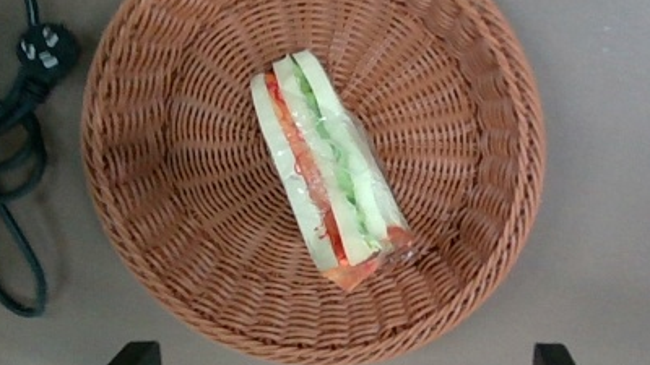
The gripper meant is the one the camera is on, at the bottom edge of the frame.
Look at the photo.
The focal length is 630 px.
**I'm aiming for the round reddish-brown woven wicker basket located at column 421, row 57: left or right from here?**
Right

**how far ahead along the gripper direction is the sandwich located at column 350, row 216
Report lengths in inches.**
7 in

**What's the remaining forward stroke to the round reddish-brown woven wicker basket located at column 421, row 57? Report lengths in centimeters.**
27 cm

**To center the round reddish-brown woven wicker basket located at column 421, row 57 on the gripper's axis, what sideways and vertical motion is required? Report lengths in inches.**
Right 1 in; up 3 in

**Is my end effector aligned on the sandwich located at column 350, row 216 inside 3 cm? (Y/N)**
Y

